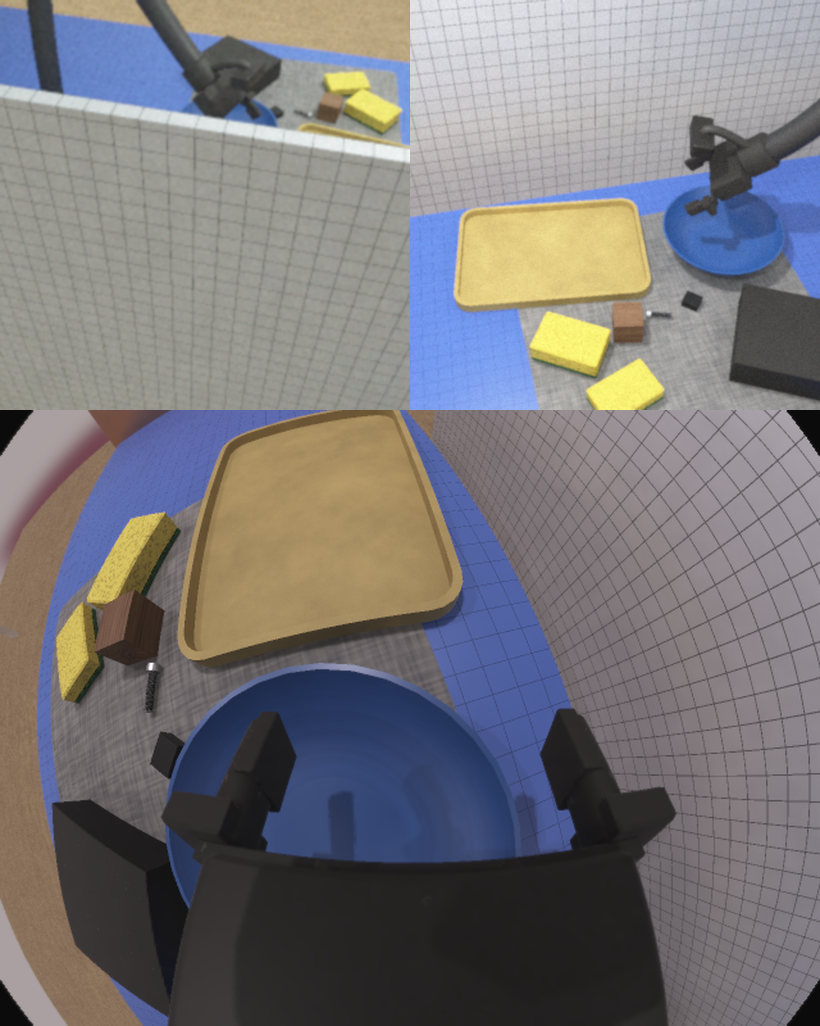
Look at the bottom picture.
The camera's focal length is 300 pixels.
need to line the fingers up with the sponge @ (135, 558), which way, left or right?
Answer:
Left.
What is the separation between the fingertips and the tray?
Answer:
7.2 inches.
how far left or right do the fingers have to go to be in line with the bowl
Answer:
1.3 inches left.
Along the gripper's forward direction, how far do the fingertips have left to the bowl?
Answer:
1.5 inches.
